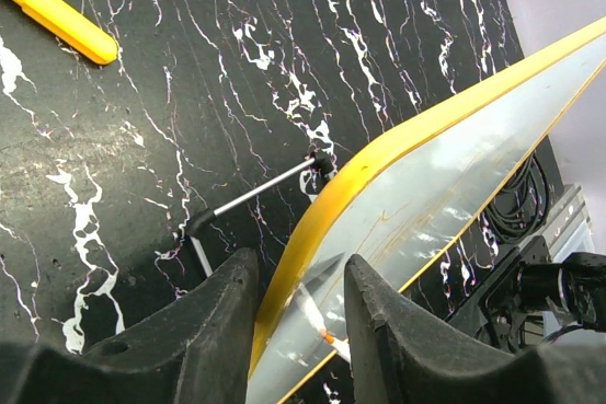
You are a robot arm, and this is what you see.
Query: Would moving the gripper leftward in the image take it from the marker at pixel (42, 4) toward the thin metal rod at pixel (306, 163)? Answer in JSON.
Result: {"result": "no"}
Query: If a robot asked for the rightmost of the marker at pixel (42, 4) and the thin metal rod at pixel (306, 163) picked the marker at pixel (42, 4), did it make a mistake? Answer in JSON.
Result: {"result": "yes"}
Query: If an ultrasonic sensor beside the lens pinged both, which echo would return last: the marker at pixel (42, 4) or the thin metal rod at pixel (306, 163)? Answer in JSON.
Result: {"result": "the thin metal rod"}
